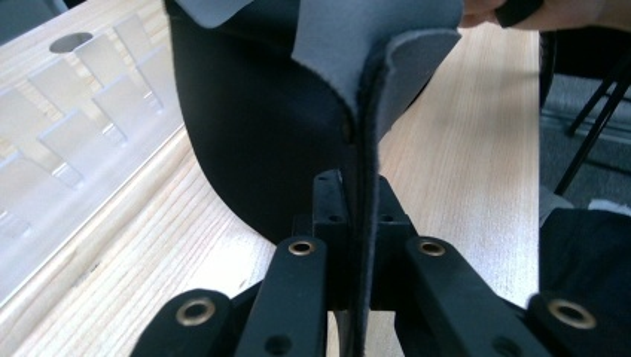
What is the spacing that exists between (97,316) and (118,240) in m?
0.058

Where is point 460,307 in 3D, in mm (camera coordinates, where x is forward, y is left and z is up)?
(56, -25, -22)

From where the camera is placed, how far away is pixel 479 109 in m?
0.301

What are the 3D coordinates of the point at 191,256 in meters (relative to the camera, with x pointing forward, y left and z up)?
(0.235, 0.091, -0.057)

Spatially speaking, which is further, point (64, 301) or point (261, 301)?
point (64, 301)

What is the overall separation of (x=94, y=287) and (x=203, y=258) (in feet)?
0.222

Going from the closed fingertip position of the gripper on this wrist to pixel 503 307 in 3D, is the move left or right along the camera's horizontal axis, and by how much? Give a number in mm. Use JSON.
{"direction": "right", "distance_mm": 23}

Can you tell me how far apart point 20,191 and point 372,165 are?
242 mm

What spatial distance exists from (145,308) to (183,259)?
43 mm

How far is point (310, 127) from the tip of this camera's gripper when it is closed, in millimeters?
63

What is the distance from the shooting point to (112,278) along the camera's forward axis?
0.200m

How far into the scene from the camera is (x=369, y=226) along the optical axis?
0.226 feet

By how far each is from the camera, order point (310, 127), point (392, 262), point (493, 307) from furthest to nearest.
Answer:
point (310, 127) > point (392, 262) > point (493, 307)

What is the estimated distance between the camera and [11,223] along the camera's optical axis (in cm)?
20.6

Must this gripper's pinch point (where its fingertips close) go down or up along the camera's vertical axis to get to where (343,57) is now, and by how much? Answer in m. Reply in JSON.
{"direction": "up", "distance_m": 0.031}

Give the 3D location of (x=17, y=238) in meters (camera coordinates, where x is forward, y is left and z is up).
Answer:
(0.199, 0.186, -0.037)

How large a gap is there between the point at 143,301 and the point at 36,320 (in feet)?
0.164

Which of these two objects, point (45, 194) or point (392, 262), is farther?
point (45, 194)

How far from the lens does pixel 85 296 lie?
18.6 centimetres

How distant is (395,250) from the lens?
7.9cm

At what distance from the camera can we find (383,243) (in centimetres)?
7.9

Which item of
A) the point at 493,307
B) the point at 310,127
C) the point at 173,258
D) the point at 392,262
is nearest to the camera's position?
the point at 493,307

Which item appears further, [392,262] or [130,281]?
[130,281]

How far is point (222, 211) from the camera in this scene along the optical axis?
285mm

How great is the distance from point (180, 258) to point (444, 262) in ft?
0.682

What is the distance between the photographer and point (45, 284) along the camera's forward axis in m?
0.184

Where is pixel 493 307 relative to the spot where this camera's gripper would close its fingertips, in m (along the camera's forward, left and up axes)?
(-0.058, -0.021, -0.015)
